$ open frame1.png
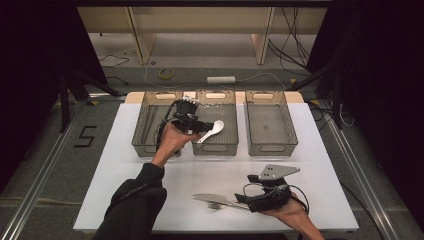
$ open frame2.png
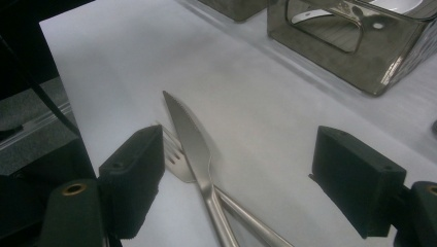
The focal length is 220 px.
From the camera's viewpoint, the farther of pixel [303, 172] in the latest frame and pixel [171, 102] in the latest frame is pixel [171, 102] in the latest frame.
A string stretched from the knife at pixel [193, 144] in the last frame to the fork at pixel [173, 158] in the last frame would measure one inch.
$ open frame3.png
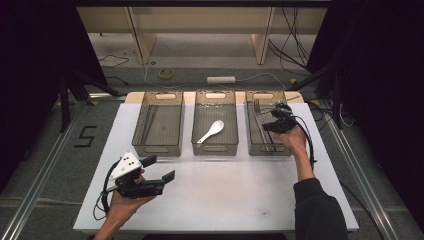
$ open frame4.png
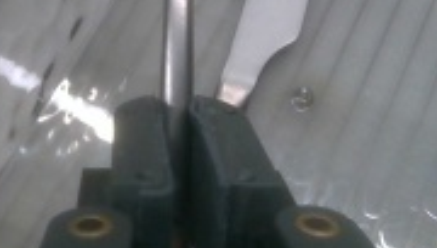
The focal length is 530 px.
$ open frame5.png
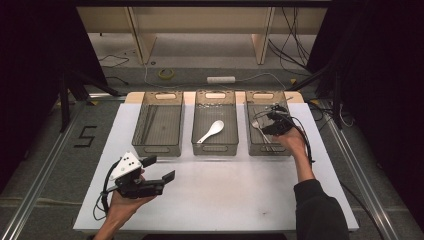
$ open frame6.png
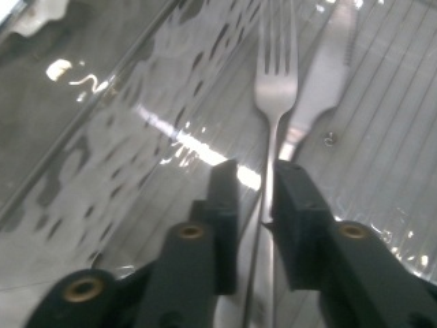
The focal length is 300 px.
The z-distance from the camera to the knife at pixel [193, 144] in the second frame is eight inches.
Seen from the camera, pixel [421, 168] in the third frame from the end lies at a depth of seven inches.
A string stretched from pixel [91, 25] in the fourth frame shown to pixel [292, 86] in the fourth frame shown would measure three inches.
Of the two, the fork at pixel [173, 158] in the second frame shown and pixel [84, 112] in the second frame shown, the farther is pixel [84, 112] in the second frame shown.
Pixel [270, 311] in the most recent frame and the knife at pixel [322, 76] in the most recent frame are five inches apart.
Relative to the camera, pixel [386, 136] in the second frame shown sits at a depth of seven inches.
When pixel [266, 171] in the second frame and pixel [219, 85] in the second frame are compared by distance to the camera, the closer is pixel [266, 171] in the second frame.
